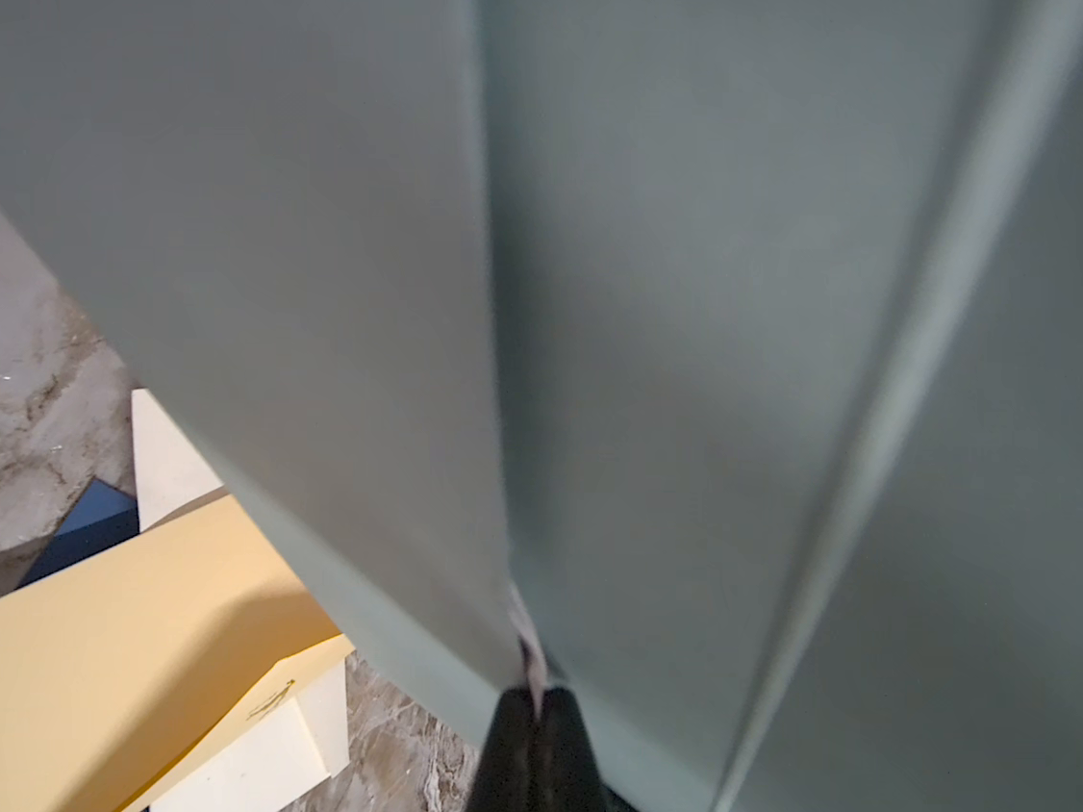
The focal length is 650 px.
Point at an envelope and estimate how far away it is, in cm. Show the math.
Location: (94, 681)
Edges: (75, 565), (176, 784)
Size in pixels = √((176 − 75)² + (784 − 565)²) = 241 px
Real size ≈ 10.0 cm
Depth = focal length × real size ÷ size in pixels = 650 × 10.0 ÷ 241 = 27.0 cm
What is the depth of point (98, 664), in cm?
27.7
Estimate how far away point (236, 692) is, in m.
0.318
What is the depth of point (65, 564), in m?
0.281
